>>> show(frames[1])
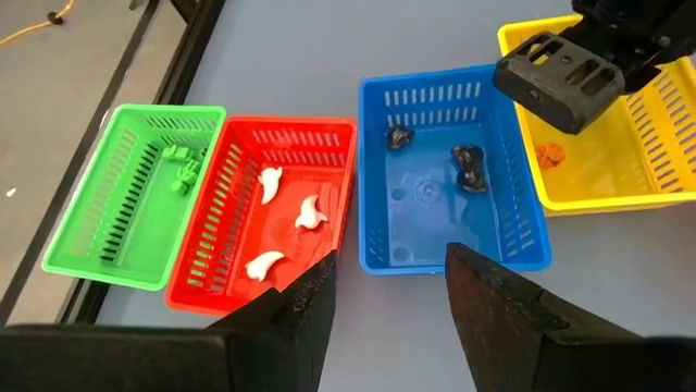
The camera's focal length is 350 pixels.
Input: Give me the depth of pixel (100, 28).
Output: 180.7 centimeters
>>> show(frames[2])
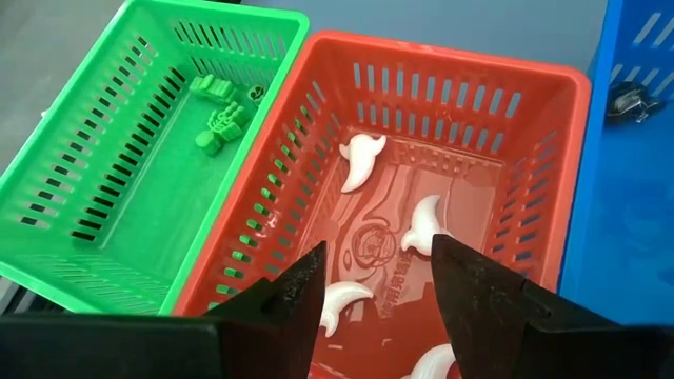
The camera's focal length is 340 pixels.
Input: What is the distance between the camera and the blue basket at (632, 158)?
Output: 16.0 centimeters
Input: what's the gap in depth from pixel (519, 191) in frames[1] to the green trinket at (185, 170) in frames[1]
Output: 9.6 centimeters
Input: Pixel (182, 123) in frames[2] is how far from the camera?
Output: 21.5 centimeters
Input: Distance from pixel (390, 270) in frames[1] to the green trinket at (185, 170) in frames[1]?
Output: 22.4 centimeters
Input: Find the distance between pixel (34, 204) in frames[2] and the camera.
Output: 16.5 centimeters
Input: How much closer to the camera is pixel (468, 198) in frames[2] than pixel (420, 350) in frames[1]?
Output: 8.0 centimeters
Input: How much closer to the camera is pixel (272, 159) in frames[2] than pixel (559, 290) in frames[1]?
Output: 10.2 centimeters
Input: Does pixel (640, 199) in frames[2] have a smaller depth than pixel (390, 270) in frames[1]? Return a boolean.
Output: true
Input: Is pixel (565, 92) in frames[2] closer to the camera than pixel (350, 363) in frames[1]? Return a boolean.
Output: true
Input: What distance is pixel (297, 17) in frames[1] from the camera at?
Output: 39.7 centimeters
